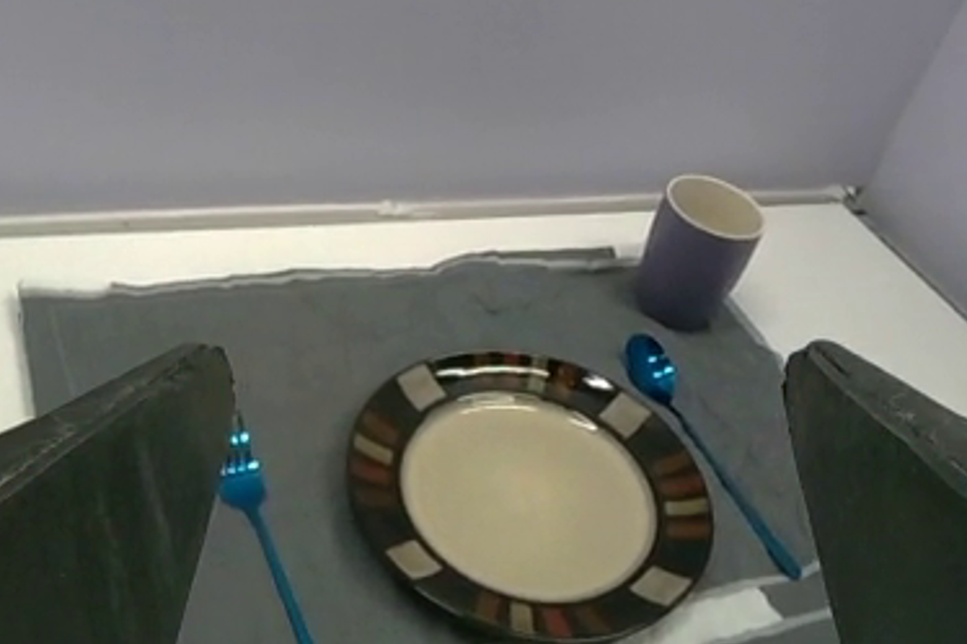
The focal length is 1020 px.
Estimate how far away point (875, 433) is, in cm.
11.2
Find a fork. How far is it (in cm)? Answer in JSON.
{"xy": [244, 477], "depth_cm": 56.2}
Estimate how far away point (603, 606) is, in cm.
54.8
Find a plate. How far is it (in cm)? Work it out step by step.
Pixel: (526, 495)
Opposite edges: (348, 464), (712, 530)
Span in the image = sqrt((712 - 348)^2 + (530 - 464)^2) = 370 px
True span: about 22.0 cm
Depth = focal length * true span / span in the image = 1020 * 22.0 / 370 = 60.6 cm
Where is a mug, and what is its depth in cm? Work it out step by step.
Pixel: (709, 223)
Opposite edges: (650, 231), (738, 275)
Span in the image = sqrt((738 - 650)^2 + (275 - 231)^2) = 98 px
True span: about 7.4 cm
Depth = focal length * true span / span in the image = 1020 * 7.4 / 98 = 77.0 cm
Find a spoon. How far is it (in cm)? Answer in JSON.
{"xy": [652, 371], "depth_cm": 72.1}
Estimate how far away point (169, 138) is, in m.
0.726
